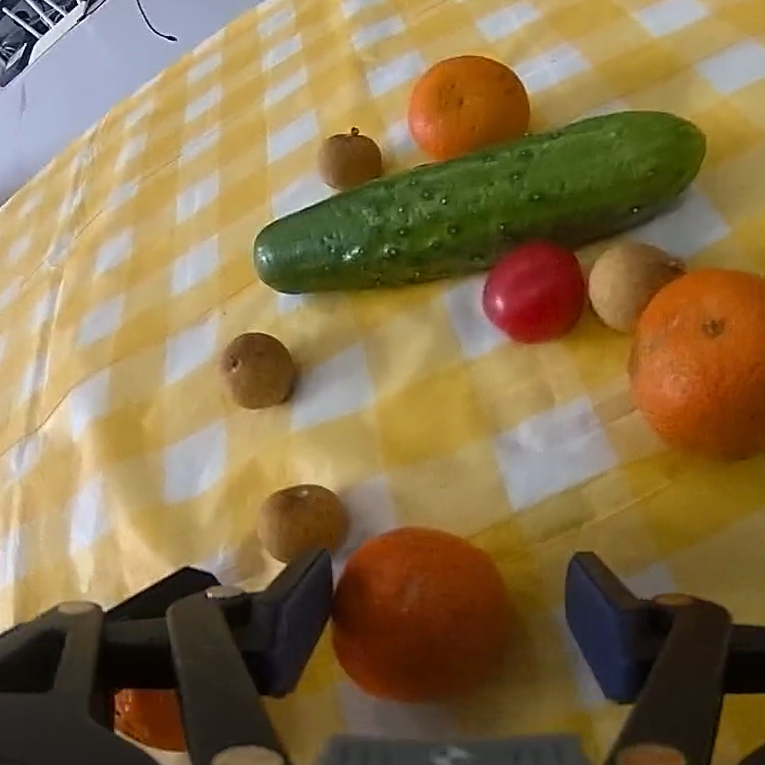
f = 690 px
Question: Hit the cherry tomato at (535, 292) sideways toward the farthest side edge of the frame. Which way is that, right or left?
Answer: left

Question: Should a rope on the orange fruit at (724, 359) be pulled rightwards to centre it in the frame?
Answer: no

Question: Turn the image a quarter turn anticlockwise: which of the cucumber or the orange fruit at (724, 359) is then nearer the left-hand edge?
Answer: the cucumber

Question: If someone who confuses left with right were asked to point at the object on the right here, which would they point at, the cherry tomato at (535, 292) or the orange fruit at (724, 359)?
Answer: the cherry tomato

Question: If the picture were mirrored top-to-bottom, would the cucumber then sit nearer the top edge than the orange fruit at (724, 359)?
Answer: no

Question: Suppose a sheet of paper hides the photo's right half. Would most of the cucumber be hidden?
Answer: yes

